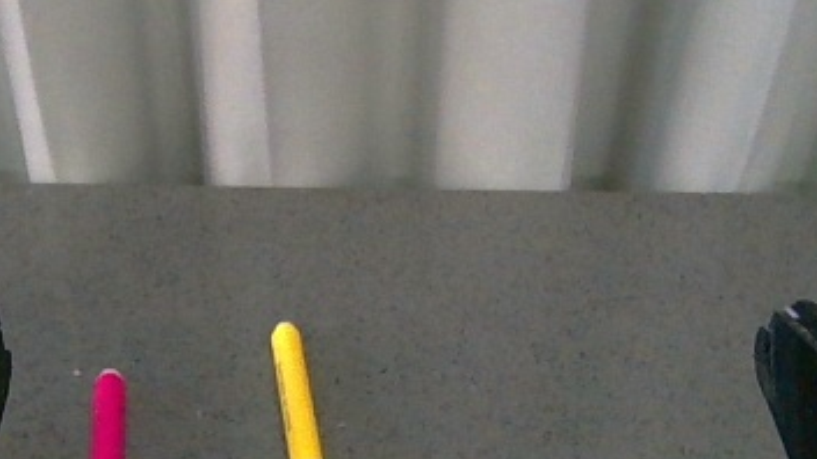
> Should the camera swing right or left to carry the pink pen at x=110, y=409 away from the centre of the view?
right
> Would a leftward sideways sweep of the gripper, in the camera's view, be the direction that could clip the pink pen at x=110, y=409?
yes
